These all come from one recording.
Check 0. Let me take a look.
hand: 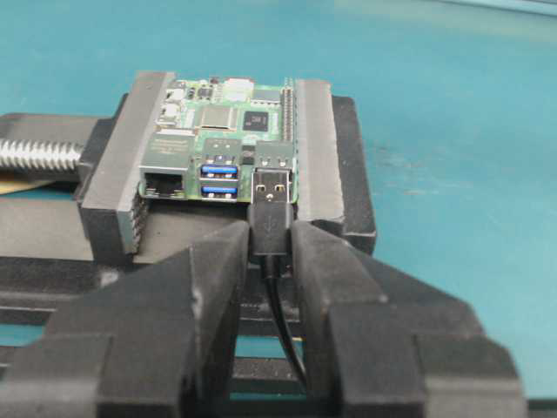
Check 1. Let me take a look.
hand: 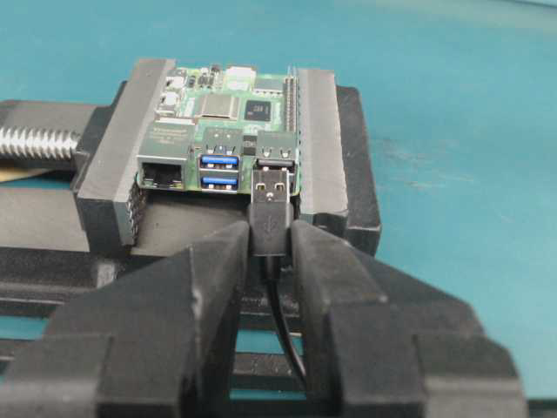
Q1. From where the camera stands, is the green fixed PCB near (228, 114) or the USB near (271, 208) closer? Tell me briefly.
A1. Pretty sure it's the USB.

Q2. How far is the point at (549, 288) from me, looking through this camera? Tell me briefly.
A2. It's 24.2 cm away.

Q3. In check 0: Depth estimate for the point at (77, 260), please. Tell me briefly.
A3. The depth is 20.9 cm.

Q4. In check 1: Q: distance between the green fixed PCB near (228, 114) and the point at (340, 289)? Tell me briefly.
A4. Around 14.6 cm.

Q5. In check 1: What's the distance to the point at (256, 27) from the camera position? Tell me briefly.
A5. That's 41.9 cm.

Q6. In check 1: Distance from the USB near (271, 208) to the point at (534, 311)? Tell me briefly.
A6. I'd say 13.2 cm.

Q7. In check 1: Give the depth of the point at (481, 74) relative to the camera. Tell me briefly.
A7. The point at (481, 74) sits about 38.6 cm away.

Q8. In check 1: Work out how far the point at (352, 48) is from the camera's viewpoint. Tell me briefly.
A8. Around 40.3 cm.

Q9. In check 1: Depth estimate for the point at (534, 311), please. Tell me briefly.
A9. The depth is 23.2 cm.

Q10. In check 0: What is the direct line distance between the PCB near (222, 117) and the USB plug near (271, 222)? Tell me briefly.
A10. Close to 8.4 cm.

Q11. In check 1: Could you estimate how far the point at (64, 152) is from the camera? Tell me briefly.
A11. Depth: 22.9 cm.

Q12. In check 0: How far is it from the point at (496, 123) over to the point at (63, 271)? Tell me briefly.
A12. roughly 27.2 cm

